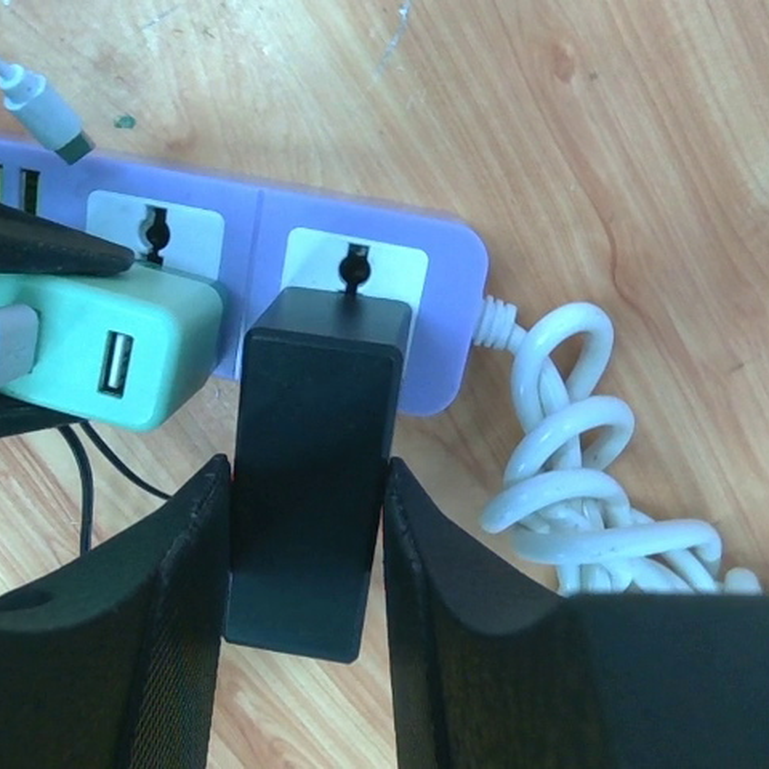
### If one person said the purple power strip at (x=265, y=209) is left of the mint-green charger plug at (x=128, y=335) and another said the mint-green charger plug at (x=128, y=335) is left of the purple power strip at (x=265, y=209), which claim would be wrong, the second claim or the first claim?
The first claim

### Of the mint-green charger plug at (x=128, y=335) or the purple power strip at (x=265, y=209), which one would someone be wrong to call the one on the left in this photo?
The purple power strip

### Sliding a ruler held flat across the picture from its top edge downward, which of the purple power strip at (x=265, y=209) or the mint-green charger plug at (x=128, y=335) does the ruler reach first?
The purple power strip

